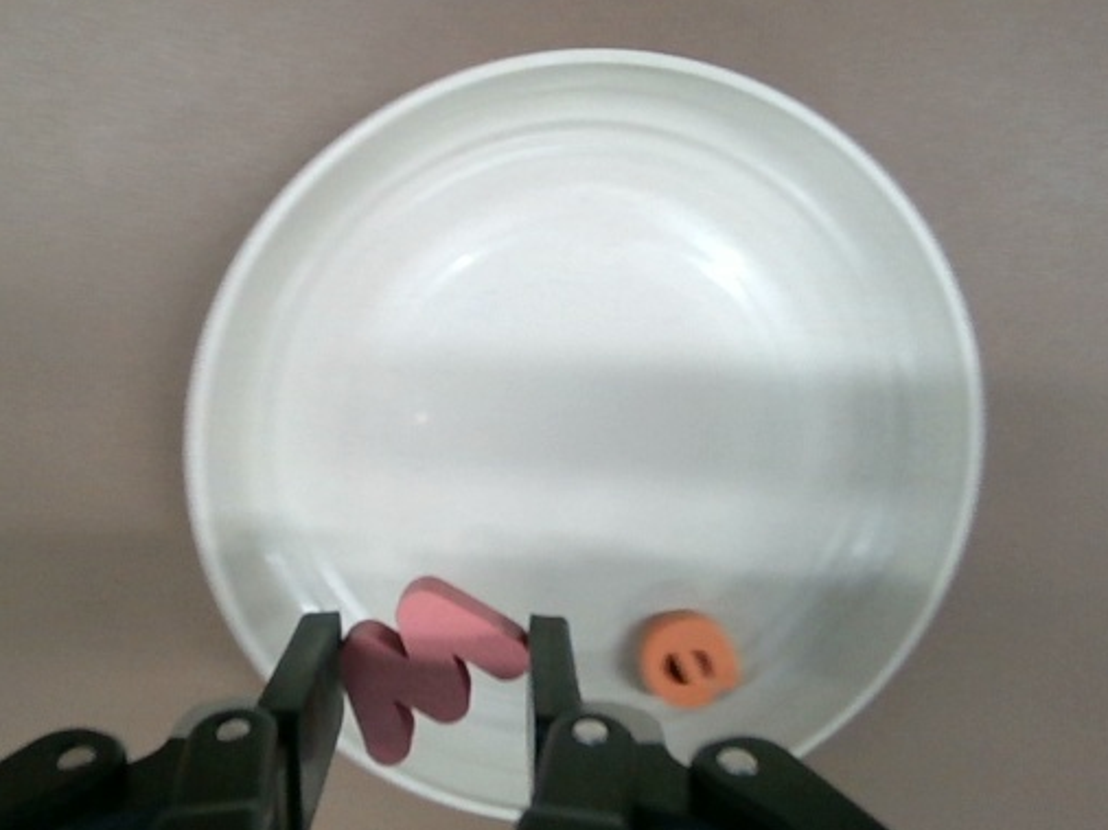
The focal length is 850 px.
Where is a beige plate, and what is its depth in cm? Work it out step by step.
Pixel: (598, 226)
Edges: (208, 314), (979, 466)
Span in pixels = sqrt((979 - 208)^2 + (466 - 314)^2) = 786 px
Real span: about 19.7 cm
Distance = focal length * real span / span in pixels = 850 * 19.7 / 786 = 21.3 cm
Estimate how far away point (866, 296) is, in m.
0.218
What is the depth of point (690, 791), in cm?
10.9
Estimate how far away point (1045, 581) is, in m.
0.249
